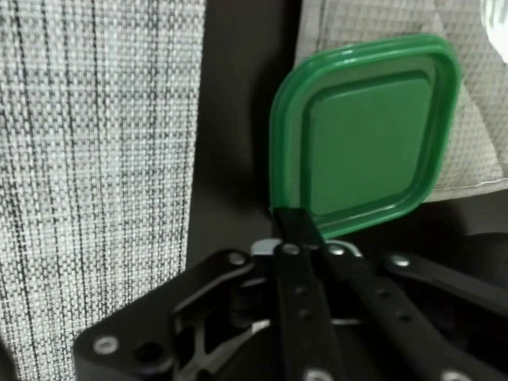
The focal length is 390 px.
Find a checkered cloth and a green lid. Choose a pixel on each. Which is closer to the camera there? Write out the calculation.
Checkered cloth: pixel (38, 90), depth ~ 12.3 cm
Green lid: pixel (365, 103), depth ~ 15.6 cm
Compare the depths: 12.3 < 15.6
Closer: checkered cloth
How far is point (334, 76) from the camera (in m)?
0.146
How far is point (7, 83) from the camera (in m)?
0.119
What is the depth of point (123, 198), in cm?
14.9
